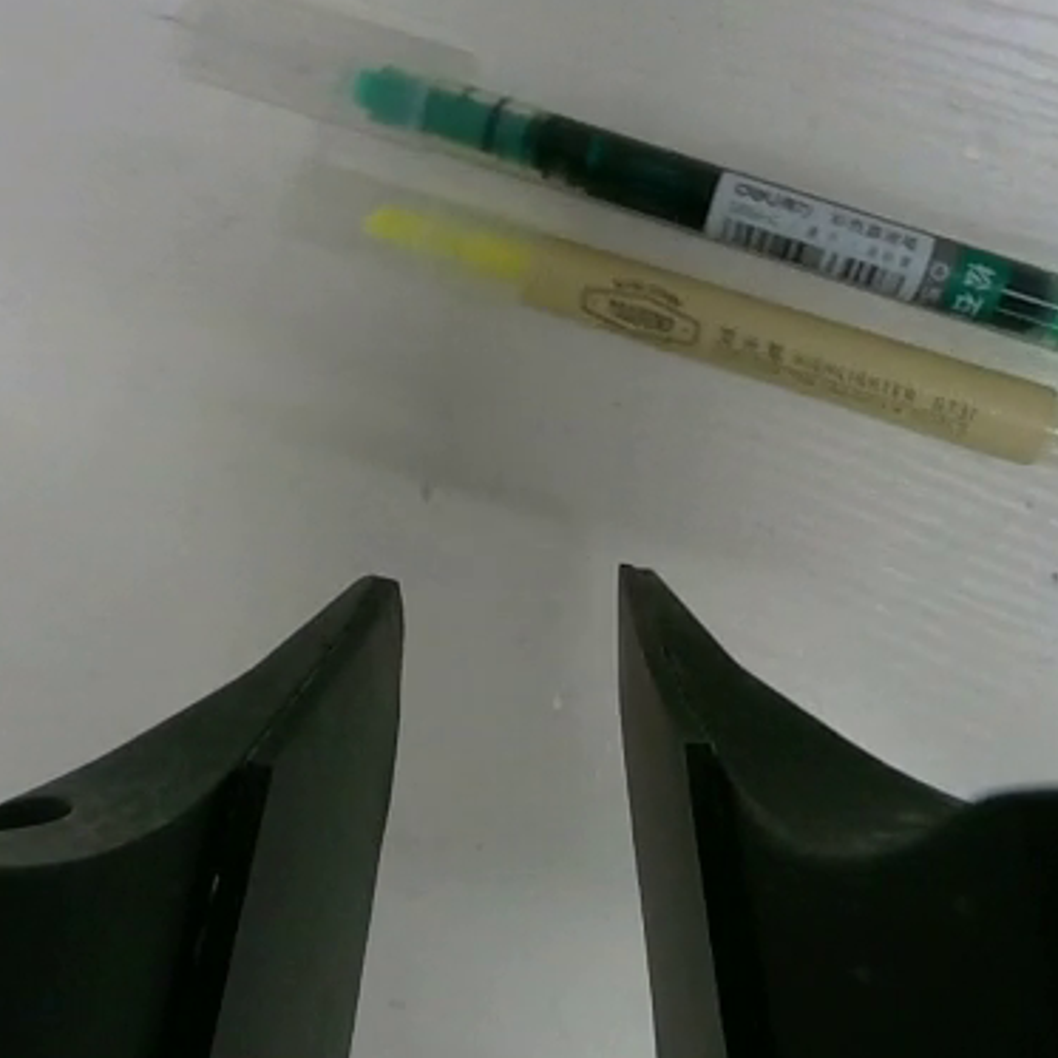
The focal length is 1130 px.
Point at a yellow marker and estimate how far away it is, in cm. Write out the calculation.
Position in the image: (1005, 415)
Endpoints: (716, 365), (738, 292)
Size in pixels = √((738 − 716)² + (365 − 292)²) = 76 px
Real size ≈ 1.1 cm
Distance from the camera = focal length × real size ÷ size in pixels = 1130 × 1.1 ÷ 76 = 16.4 cm
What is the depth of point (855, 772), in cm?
8.2
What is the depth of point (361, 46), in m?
0.17
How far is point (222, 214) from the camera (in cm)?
18.2
